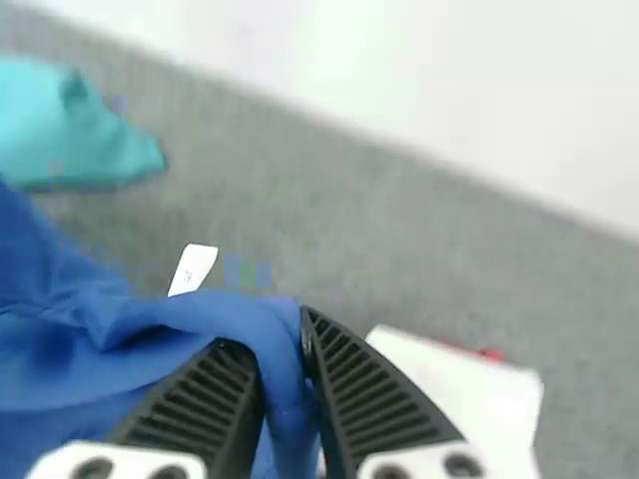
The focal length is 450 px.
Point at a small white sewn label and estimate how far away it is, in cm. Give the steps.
Position in the image: (198, 258)
Opposite edges: (178, 266), (206, 276)
Span in pixels = sqrt((206 - 178)^2 + (276 - 266)^2) = 30 px
Actual span ≈ 2.5 cm
Depth = focal length * actual span / span in pixels = 450 * 2.5 / 30 = 37.5 cm
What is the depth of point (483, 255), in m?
0.474
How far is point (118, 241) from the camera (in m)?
0.372
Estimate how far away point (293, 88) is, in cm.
48.4
